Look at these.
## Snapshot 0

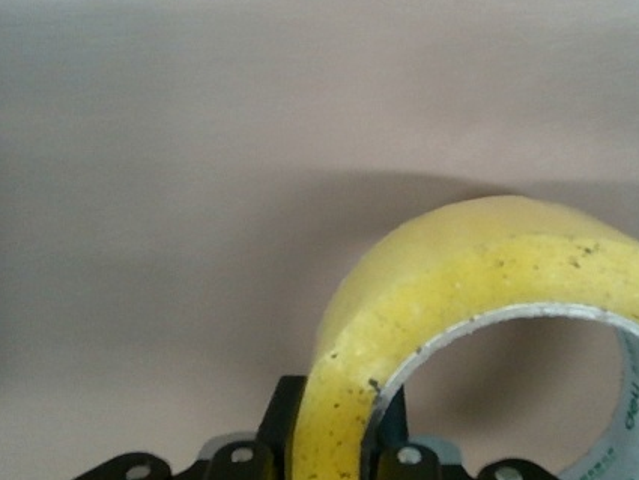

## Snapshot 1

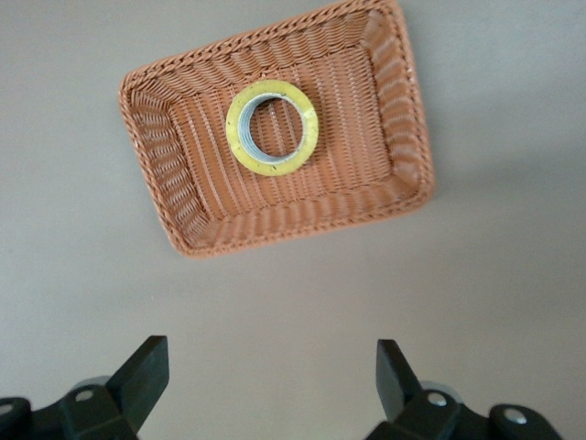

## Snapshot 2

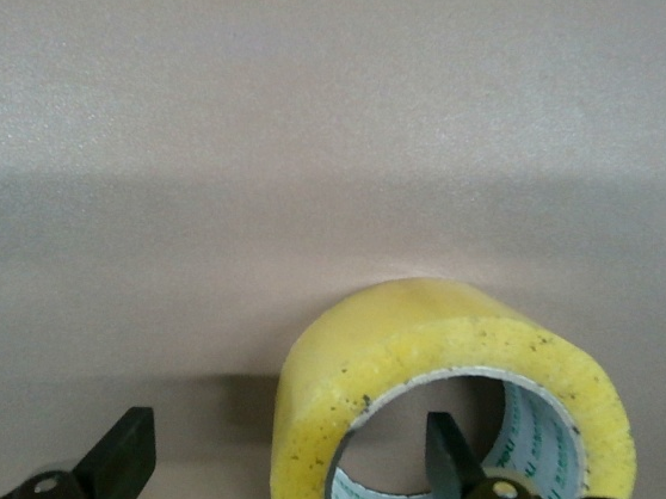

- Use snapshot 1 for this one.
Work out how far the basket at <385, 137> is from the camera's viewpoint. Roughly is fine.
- Approx. 465 millimeters.
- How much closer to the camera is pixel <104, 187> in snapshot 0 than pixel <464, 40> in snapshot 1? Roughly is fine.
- 213 millimeters.
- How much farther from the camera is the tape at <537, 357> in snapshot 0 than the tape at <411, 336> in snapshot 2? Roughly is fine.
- 91 millimeters.
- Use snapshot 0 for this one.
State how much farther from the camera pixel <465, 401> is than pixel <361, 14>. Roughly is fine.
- Approx. 45 millimeters.
